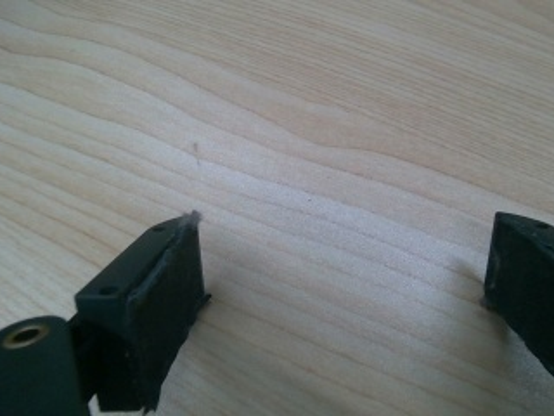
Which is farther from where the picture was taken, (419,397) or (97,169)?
(97,169)

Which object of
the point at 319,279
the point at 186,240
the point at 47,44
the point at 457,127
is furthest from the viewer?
the point at 47,44

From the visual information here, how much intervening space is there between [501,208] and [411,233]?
0.097 feet

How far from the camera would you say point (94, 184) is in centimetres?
12.5

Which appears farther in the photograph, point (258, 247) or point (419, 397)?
point (258, 247)

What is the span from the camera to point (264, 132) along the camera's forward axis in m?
0.130

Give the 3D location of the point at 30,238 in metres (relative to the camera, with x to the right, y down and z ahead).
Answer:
(-0.072, 0.009, 0.117)

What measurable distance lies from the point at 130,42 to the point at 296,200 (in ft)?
0.333

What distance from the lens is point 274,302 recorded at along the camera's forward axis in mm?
101

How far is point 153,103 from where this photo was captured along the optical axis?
0.460 feet

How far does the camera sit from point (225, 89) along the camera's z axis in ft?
0.463

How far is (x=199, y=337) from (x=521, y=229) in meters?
0.079

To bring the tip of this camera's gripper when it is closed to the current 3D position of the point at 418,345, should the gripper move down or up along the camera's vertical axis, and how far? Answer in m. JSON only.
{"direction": "down", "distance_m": 0.028}

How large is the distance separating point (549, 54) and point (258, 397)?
0.526 feet

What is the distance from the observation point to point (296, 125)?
0.427 ft

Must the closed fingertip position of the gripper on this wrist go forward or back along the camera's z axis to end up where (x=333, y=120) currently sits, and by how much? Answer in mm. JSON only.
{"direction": "forward", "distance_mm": 19}

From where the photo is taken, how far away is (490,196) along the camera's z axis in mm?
110

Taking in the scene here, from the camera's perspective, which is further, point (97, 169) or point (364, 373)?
point (97, 169)

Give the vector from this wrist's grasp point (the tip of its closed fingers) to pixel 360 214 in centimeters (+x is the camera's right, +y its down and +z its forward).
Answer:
(0.6, -0.5, 0.0)

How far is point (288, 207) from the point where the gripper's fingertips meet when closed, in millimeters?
17

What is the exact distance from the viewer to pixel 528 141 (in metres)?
0.119

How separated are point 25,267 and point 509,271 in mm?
125

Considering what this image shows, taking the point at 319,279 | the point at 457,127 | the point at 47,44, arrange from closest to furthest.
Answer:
the point at 319,279 → the point at 457,127 → the point at 47,44

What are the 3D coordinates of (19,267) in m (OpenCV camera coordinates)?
(-0.072, 0.017, 0.112)

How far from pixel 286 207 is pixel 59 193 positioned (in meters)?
0.071

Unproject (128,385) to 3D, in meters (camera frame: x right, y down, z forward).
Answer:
(-0.024, 0.028, 0.062)

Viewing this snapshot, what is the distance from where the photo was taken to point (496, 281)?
8.1 centimetres
